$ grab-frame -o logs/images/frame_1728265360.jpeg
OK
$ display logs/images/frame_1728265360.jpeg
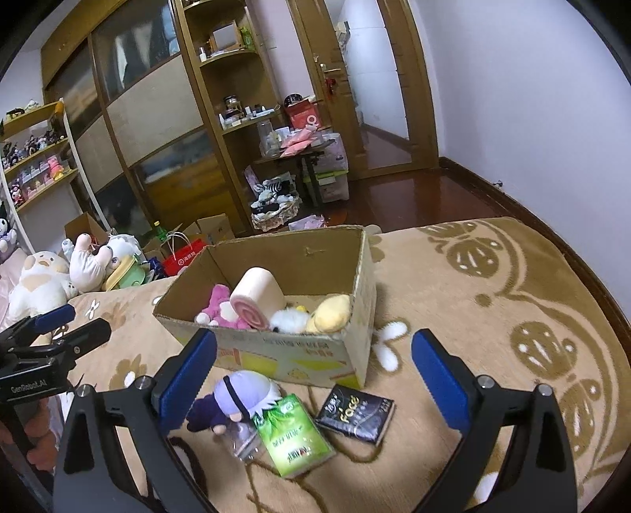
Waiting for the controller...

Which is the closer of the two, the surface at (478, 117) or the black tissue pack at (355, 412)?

The black tissue pack at (355, 412)

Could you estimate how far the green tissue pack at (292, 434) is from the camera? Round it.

18 centimeters

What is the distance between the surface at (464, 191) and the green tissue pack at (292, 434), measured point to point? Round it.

178 centimeters

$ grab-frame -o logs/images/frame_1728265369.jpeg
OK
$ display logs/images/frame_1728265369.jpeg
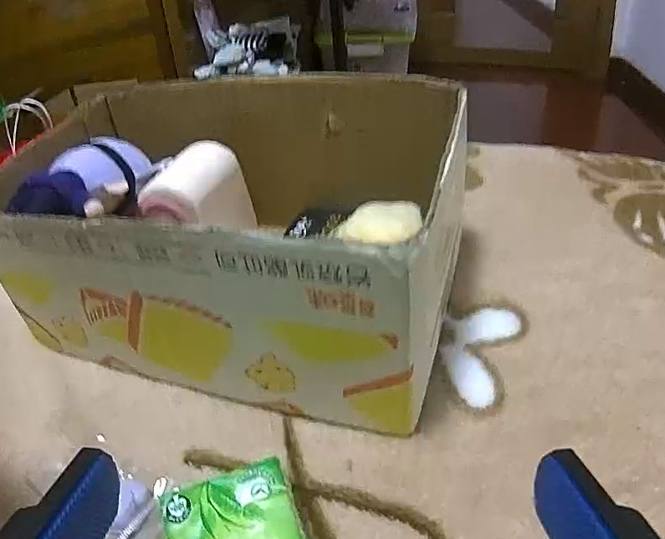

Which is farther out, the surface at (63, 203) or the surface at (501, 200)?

The surface at (501, 200)

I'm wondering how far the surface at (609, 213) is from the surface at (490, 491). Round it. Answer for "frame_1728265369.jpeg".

23 centimeters

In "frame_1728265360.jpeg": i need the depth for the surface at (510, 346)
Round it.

20 centimeters

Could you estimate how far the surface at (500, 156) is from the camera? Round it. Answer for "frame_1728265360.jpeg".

101 centimeters

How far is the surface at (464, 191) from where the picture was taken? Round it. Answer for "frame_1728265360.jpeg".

143 centimeters

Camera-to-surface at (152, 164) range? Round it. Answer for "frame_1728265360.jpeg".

124 centimeters

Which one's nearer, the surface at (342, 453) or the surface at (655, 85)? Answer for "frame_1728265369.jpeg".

The surface at (342, 453)

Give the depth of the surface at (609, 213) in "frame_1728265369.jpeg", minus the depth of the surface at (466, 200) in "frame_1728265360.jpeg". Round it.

-101 centimeters

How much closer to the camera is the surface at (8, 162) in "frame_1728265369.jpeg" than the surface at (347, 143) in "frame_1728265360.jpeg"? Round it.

147 centimeters

